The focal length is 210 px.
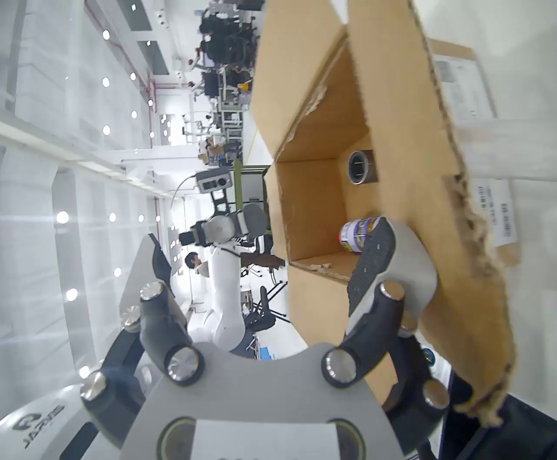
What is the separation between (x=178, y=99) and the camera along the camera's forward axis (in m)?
6.130

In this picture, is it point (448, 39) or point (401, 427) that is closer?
point (401, 427)

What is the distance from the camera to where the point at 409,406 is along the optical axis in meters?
0.058

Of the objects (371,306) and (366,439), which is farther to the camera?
(371,306)

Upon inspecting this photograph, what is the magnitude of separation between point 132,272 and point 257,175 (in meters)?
1.924

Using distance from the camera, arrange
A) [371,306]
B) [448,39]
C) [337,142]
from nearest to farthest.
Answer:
1. [371,306]
2. [448,39]
3. [337,142]

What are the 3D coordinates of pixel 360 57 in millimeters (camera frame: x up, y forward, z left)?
(130, 157, -72)

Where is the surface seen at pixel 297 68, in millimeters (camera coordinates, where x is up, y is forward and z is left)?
(186, 247, -32)

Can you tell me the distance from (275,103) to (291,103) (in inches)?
2.28

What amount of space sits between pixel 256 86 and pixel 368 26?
28.1 centimetres

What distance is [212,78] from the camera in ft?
13.654

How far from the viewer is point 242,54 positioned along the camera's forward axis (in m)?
3.755

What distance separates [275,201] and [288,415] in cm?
46.6

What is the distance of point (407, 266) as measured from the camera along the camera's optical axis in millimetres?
74

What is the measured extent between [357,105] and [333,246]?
0.940 ft

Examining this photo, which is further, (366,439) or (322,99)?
(322,99)

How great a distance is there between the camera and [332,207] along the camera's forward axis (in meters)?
0.476

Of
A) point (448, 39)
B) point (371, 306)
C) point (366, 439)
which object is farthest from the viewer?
point (448, 39)

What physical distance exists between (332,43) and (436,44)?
102mm

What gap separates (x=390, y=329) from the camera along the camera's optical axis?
0.061m

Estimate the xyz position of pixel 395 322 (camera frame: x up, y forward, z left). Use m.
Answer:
(-0.032, 0.063, -0.039)

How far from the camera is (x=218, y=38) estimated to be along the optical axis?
3619 millimetres

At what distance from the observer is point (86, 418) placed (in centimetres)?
26.0
